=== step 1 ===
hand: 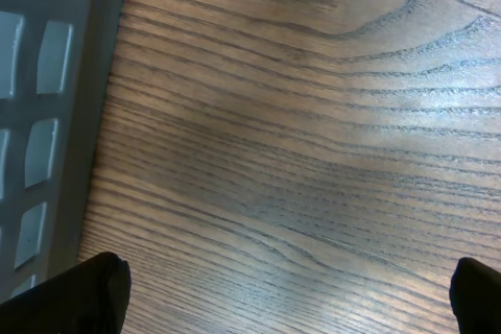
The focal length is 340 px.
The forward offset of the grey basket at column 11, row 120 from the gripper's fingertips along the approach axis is 0.031 m.
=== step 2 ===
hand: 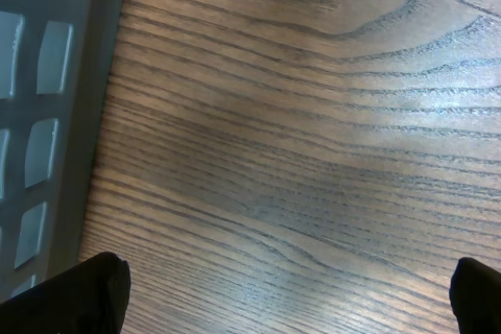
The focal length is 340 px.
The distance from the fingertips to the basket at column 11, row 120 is 0.098 m.
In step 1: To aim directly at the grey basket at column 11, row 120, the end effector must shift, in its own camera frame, up.
